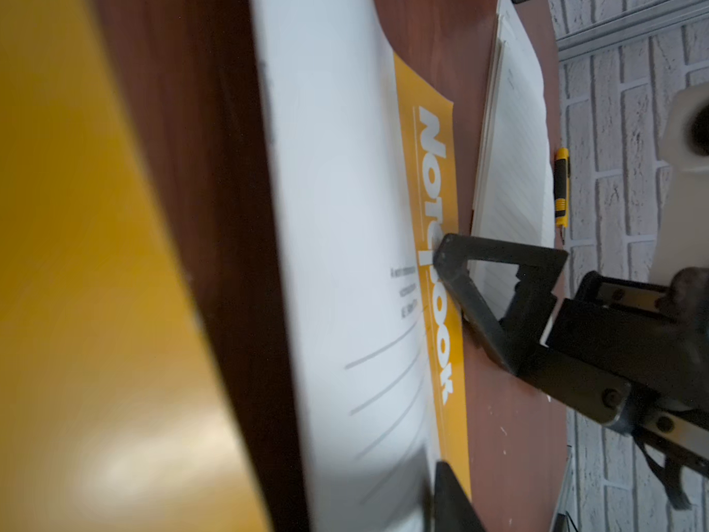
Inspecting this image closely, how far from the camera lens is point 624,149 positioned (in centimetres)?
61.6

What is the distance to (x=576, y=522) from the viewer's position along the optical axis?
23.95 inches

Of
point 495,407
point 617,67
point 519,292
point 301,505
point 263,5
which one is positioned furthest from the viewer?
point 617,67

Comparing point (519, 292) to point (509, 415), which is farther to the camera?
point (509, 415)

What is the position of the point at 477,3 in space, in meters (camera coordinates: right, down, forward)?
(0.079, -0.156, 0.220)

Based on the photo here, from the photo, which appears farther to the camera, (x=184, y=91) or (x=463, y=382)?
(x=463, y=382)

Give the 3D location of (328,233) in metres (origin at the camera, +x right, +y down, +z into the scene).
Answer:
(-0.005, -0.006, 0.068)

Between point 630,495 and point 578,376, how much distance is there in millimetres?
667

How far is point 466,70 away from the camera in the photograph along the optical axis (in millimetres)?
198

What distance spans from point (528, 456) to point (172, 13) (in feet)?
1.203

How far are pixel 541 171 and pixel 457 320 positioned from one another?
0.876ft

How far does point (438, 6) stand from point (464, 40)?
0.036 m

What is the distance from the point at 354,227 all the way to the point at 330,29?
0.122ft

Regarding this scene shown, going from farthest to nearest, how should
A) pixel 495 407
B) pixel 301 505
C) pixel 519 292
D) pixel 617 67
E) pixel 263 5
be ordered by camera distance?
1. pixel 617 67
2. pixel 495 407
3. pixel 519 292
4. pixel 301 505
5. pixel 263 5

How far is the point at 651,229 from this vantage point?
0.581 meters

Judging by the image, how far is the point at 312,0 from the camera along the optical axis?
69 millimetres

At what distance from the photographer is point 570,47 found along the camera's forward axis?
663 mm

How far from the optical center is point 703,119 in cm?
13.6

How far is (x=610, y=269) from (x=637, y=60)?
0.372 m

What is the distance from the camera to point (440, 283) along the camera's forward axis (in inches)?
6.07

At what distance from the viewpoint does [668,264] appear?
14.3 cm

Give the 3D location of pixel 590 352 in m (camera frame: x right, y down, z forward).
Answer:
(0.108, 0.037, 0.147)

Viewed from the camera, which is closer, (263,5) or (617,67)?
(263,5)
